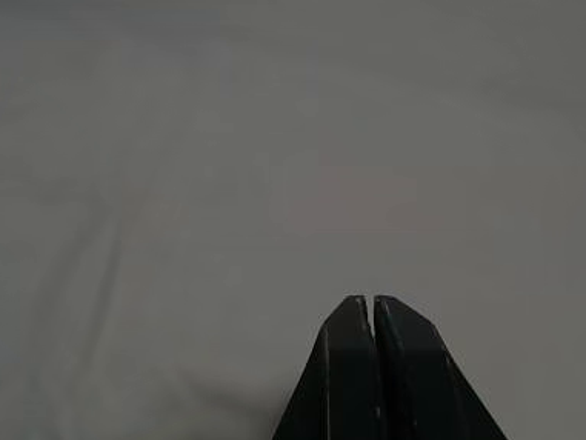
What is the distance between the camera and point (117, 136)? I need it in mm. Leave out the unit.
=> 259
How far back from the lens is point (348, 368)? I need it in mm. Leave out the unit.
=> 81
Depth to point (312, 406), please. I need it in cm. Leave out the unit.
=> 7.7
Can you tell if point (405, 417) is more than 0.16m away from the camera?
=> no
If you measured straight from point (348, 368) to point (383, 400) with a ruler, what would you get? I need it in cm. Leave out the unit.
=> 0.6
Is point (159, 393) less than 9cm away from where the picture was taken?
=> no
